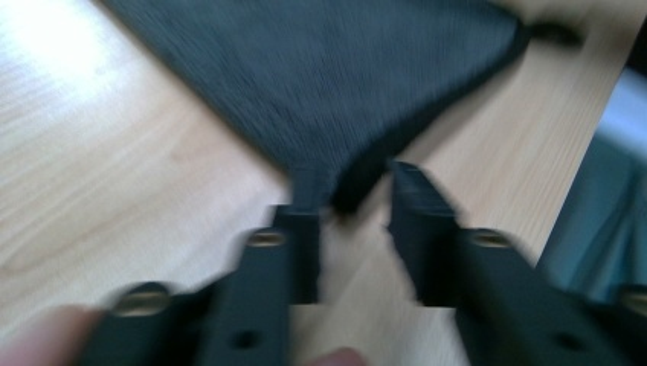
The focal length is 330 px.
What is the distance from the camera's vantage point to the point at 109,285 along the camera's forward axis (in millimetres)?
99

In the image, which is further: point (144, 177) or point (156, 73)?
point (156, 73)

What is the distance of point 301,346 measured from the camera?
0.100 meters

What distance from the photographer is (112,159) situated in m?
0.121

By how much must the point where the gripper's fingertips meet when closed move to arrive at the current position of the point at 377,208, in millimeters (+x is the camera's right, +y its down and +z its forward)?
(9, 7, 5)

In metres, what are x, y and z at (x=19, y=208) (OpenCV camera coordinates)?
(-0.099, 0.008, 0.107)

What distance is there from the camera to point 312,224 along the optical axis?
0.075 m

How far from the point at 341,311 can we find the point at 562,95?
0.176m

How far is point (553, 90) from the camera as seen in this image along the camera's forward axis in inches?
7.31

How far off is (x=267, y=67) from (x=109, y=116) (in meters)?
0.070

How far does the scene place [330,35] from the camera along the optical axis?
174 millimetres

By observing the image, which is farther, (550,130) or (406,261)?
(550,130)

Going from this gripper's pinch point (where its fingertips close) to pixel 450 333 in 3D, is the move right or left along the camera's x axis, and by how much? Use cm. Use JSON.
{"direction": "right", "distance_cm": 3.2}

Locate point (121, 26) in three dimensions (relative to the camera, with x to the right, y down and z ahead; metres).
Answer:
(-0.098, -0.076, 0.159)

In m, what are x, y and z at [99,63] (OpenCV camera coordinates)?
(-0.098, -0.053, 0.144)

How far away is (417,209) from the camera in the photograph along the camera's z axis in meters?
0.075

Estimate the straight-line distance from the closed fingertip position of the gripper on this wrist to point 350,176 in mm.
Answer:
8

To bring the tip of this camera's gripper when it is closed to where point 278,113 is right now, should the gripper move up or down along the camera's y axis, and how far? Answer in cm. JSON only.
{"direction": "up", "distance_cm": 3.0}

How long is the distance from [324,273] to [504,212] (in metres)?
0.081

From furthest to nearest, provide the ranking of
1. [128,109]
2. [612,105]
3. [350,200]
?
[612,105]
[128,109]
[350,200]

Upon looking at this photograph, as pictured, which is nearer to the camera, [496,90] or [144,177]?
[144,177]

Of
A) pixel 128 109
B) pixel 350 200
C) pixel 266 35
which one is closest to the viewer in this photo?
pixel 350 200

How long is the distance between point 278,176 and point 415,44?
0.370ft

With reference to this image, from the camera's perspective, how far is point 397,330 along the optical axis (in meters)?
0.106

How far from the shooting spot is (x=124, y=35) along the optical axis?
0.512 ft

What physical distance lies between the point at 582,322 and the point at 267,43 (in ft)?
0.527

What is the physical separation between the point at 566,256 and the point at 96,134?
189 millimetres
